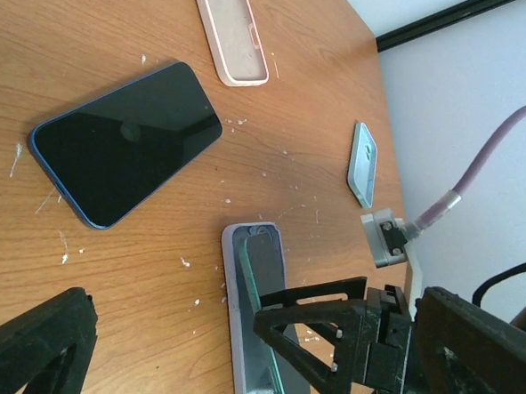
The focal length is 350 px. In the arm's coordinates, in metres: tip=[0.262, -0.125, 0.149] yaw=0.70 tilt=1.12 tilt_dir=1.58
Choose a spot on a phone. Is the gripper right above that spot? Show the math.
Phone: pixel (109, 151)
Going straight down, the gripper lands at: (34, 305)
Offset right in the image ≈ 0.023 m
Offset up in the image ≈ 0.093 m
Image right, in the arm's axes = (cos(yaw), sin(yaw)) = (cos(0.70), sin(0.70)) = (0.765, 0.644)
Image up, in the arm's axes = (-sin(yaw), cos(yaw)) = (-0.644, 0.765)
Move = offset right × image right + offset up × image up = 0.023 × (0.765, 0.644) + 0.093 × (-0.644, 0.765) = (-0.042, 0.086) m
Target = tip + move = (0.262, -0.125) + (-0.042, 0.086) = (0.220, -0.039) m
Length of the move = √((-0.042)² + 0.086²) = 0.096 m
Lined up (within 0.02 m)? 0.096 ≥ 0.02, so no
